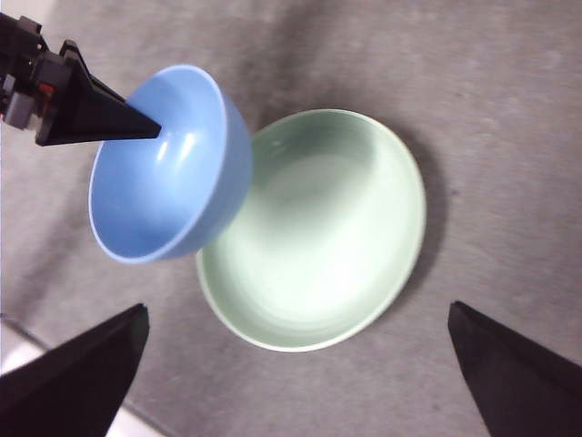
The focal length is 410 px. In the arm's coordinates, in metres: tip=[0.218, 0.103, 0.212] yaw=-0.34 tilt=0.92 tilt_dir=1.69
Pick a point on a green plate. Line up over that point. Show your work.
Green plate: at (316, 255)
Spot straight below the gripper: (442, 365)
Gap right in the picture ~ -0.086 m
Gap up in the picture ~ 0.086 m
Picture right, in the arm's axes = (cos(yaw), sin(yaw)) = (cos(-0.34), sin(-0.34)) = (0.943, -0.333)
Picture up, in the arm's axes = (-sin(yaw), cos(yaw)) = (0.333, 0.943)
Move = gap right * picture right + gap up * picture up = -0.086 * (0.943, -0.333) + 0.086 * (0.333, 0.943) = (-0.052, 0.110) m
New position = tip + move = (0.218, 0.103) + (-0.052, 0.110) = (0.166, 0.213) m
Distance to move = sqrt((-0.052)**2 + 0.110**2) = 0.122 m
Lined up to begin with (within 0.02 m)? 0.122 >= 0.02, so no
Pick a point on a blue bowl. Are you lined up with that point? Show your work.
Blue bowl: at (166, 191)
Spot straight below the gripper: (442, 365)
Gap right in the picture ~ -0.185 m
Gap up in the picture ~ 0.136 m
Picture right, in the arm's axes = (cos(yaw), sin(yaw)) = (cos(-0.34), sin(-0.34)) = (0.943, -0.333)
Picture up, in the arm's axes = (-sin(yaw), cos(yaw)) = (0.333, 0.943)
Move = gap right * picture right + gap up * picture up = -0.185 * (0.943, -0.333) + 0.136 * (0.333, 0.943) = (-0.129, 0.190) m
New position = tip + move = (0.218, 0.103) + (-0.129, 0.190) = (0.089, 0.293) m
Distance to move = sqrt((-0.129)**2 + 0.190**2) = 0.230 m
Lined up (within 0.02 m)? 0.230 >= 0.02, so no
